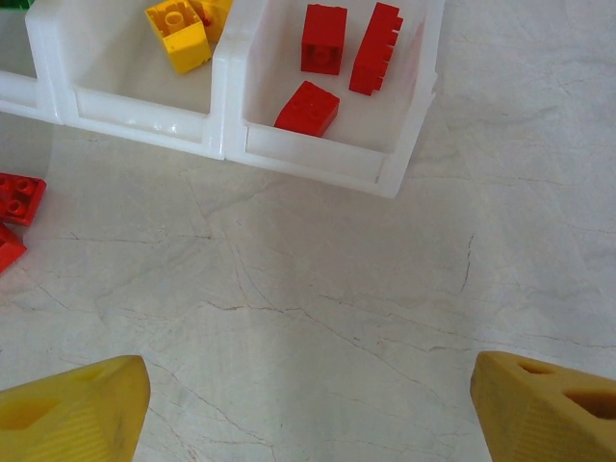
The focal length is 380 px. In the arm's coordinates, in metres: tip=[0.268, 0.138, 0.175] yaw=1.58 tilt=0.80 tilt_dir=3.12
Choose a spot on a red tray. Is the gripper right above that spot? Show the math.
Red tray: pixel (318, 159)
Going straight down, the gripper lands at: (300, 370)
Gap right in the image ≈ 0.011 m
Gap up in the image ≈ 0.131 m
Image right, in the arm's axes = (cos(yaw), sin(yaw)) = (cos(1.58), sin(1.58)) = (-0.009, 1.000)
Image up, in the arm's axes = (-sin(yaw), cos(yaw)) = (-1.000, -0.009)
Move = gap right × image right + gap up × image up = 0.011 × (-0.009, 1.000) + 0.131 × (-1.000, -0.009) = (-0.131, 0.010) m
New position = tip + move = (0.268, 0.138) + (-0.131, 0.010) = (0.137, 0.148) m
Length of the move = √((-0.131)² + 0.010²) = 0.131 m
Lined up (within 0.02 m)? 0.131 ≥ 0.02, so no
